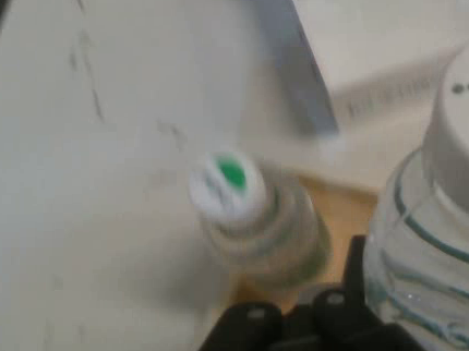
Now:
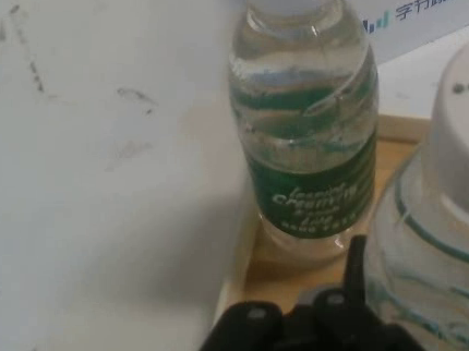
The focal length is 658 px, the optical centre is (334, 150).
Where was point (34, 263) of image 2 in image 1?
[87, 266]
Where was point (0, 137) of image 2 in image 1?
[68, 157]
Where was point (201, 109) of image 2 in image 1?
[219, 151]
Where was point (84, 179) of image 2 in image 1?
[127, 202]
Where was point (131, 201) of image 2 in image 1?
[159, 225]
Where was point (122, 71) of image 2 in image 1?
[163, 107]
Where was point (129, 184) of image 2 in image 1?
[158, 211]
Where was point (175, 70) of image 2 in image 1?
[203, 111]
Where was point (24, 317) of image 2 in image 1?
[78, 307]
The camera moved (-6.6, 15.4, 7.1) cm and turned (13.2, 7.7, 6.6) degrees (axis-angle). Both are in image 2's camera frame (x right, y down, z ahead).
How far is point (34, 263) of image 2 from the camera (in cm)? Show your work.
Same point in image 1: (87, 266)
Lens distortion: small
Corrected for the turn = (87, 266) rotated by (-13.2, -7.7, -6.6) degrees = (-18, 484)
Shift in y = 484 - 263 = 221 px
Pixels from centre = 484 - 150 = 334 px
Depth = (focal length * move down - pixels from centre * move ahead) / shift = (658 * 15.4 - 334 * 7.1) / 221 = (10133.2 - 2371.4) / 221 = 7761.8 / 221 = 35.1 cm
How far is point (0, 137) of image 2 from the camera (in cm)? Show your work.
Same point in image 1: (68, 157)
Lens distortion: small
Corrected for the turn = (68, 157) rotated by (-13.2, -7.7, -6.6) degrees = (-42, 357)
Shift in y = 357 - 137 = 220 px
Pixels from centre = 357 - 150 = 207 px
Depth = (focal length * move down - pixels from centre * move ahead) / shift = (658 * 15.4 - 207 * 7.1) / 220 = (10133.2 - 1469.7) / 220 = 8663.5 / 220 = 39.4 cm
